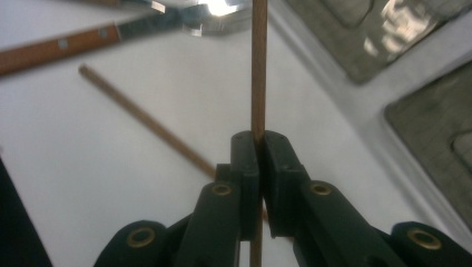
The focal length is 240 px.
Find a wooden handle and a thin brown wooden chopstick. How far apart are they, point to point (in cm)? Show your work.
Wooden handle: pixel (20, 58), depth ≈ 16.1 cm
Thin brown wooden chopstick: pixel (155, 126), depth ≈ 16.7 cm
Offset across the image ≈ 10.0 cm
Depth offset = 16.7 - 16.1 = 0.6 cm
Total distance = √(offset across the image² + depth offset²) = √(10.0² + 0.6²) = 10.0 cm
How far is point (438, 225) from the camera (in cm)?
16.8
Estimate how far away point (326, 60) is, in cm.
19.5
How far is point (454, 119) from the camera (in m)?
0.138
